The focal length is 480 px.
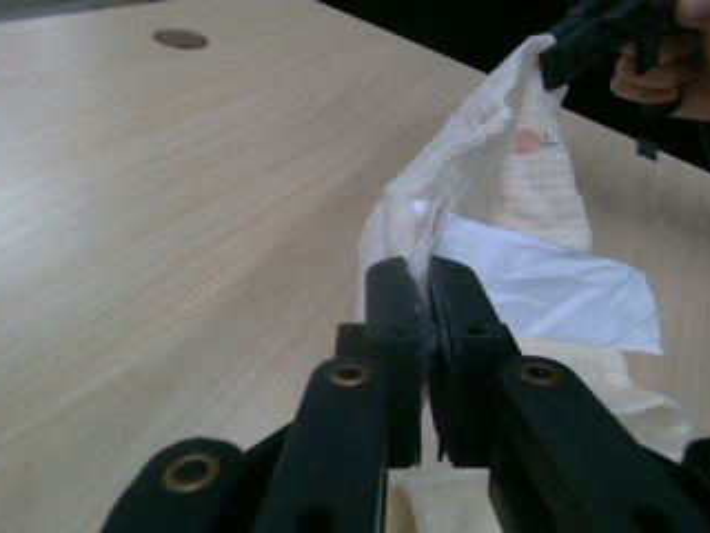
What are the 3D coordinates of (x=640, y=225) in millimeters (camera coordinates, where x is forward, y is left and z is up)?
(386, -234, 34)

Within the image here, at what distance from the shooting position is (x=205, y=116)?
368 mm

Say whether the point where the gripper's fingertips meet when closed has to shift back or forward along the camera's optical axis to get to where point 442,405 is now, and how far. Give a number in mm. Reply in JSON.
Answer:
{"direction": "back", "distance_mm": 29}

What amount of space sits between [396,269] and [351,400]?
0.144ft

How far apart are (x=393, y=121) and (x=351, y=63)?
0.12 m

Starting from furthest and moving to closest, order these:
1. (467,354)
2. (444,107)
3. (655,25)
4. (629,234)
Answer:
(444,107)
(629,234)
(655,25)
(467,354)

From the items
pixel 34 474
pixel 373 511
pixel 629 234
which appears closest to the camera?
pixel 373 511

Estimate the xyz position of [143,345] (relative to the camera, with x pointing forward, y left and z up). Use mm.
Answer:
(217, 94, -35)

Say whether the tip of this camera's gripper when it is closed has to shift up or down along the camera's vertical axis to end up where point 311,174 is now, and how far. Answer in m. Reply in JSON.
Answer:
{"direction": "up", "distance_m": 0.072}

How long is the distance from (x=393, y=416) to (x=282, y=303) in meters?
0.18

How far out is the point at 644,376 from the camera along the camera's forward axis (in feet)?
0.86

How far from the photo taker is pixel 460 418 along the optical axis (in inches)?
3.03

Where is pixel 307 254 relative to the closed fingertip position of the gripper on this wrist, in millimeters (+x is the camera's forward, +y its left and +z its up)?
(167, 41, 15)

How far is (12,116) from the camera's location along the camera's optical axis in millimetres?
317

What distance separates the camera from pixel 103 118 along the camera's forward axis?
1.107 ft

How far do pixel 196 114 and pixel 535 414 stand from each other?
363mm

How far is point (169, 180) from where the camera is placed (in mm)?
304

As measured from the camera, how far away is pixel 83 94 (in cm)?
35.5

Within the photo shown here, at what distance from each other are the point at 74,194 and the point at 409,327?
26.3 cm

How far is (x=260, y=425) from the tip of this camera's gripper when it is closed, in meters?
0.12

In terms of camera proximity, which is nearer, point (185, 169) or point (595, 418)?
point (595, 418)

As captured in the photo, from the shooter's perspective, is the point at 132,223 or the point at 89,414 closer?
the point at 89,414

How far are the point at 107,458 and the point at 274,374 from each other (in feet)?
0.23

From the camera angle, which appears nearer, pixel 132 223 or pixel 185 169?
pixel 132 223

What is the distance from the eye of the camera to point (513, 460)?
0.226 ft

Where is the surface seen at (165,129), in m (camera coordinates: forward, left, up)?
(0.343, 0.134, 0.096)

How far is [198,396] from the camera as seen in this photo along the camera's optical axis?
0.672 feet
